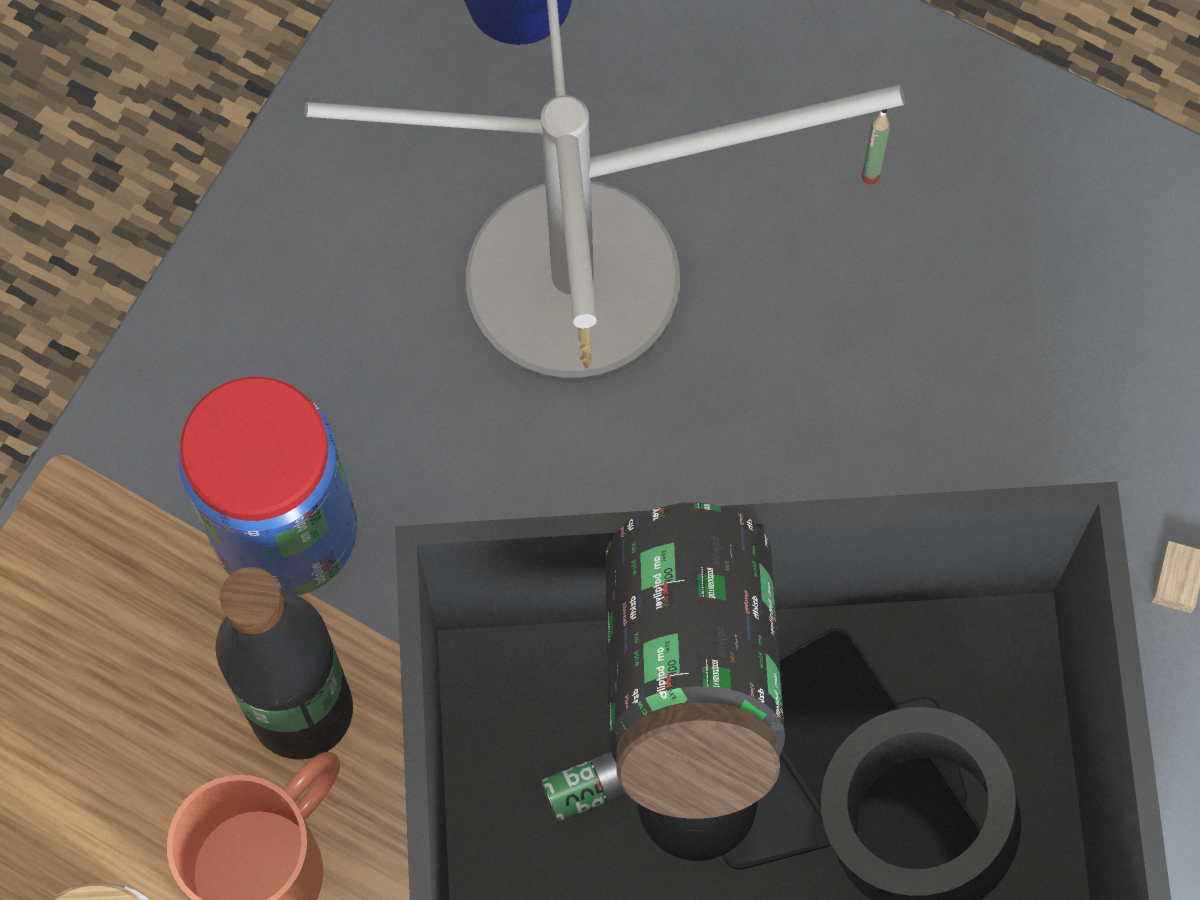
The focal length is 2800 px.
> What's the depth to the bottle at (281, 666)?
1.45 m
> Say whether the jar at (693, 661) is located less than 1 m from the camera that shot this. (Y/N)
N
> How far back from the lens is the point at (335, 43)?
1.75 m
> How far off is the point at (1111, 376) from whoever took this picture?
1.67 m
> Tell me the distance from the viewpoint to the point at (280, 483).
1.49 m
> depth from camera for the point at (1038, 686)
1.61 m
